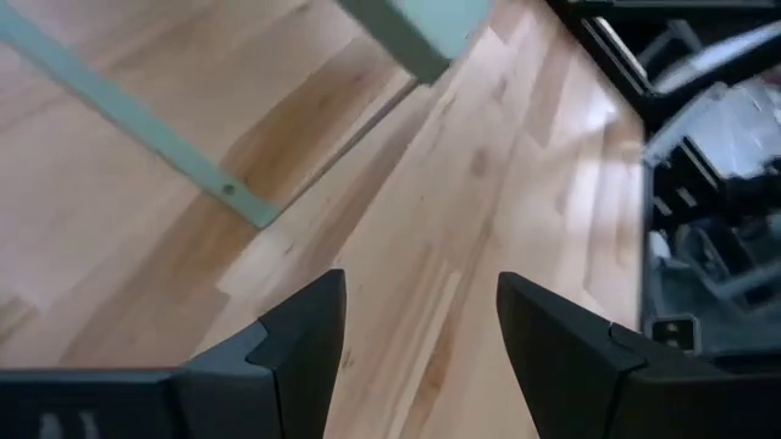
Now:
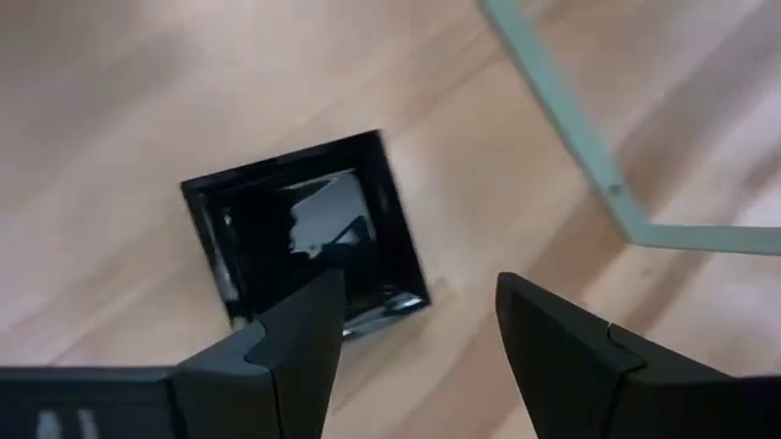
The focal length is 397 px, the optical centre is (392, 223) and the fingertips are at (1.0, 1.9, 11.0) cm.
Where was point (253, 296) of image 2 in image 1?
out of view
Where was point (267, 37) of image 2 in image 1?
out of view
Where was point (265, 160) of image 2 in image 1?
out of view
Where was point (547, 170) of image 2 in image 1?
[144, 179]
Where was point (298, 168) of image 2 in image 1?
out of view
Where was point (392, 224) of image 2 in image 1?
out of view
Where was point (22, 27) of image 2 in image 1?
out of view
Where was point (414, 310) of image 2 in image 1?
out of view
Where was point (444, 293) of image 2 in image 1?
[18, 314]
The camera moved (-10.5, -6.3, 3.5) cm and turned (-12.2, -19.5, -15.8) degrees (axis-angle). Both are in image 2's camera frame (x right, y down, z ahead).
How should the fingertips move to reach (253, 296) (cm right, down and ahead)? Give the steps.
Same point in image 1: out of view, so can't triangulate
Estimated depth ≈ 12.8 cm
Right of the camera = (x − centre x) × depth / focal length = (253 − 392) × 12.8 / 397 = -4.5 cm
Down from the camera = (y − centre y) × depth / focal length = (296 − 223) × 12.8 / 397 = 2.4 cm
Offset = (right, down, depth) − fingertips = (-4.5, 2.4, 12.8) − (1.0, 1.9, 11.0) = (-5.5, 0.5, 1.8) cm
Would closing now pinch that exact spot? no
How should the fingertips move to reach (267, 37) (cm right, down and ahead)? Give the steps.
Same point in image 1: out of view, so can't triangulate
Estimated depth ≈ 13.2 cm
Right of the camera = (x − centre x) × depth / focal length = (267 − 392) × 13.2 / 397 = -4.2 cm
Down from the camera = (y − centre y) × depth / focal length = (37 − 223) × 13.2 / 397 = -6.2 cm
Offset = (right, down, depth) − fingertips = (-4.2, -6.2, 13.2) − (1.0, 1.9, 11.0) = (-5.2, -8.1, 2.2) cm
Would closing now pinch that exact spot? no
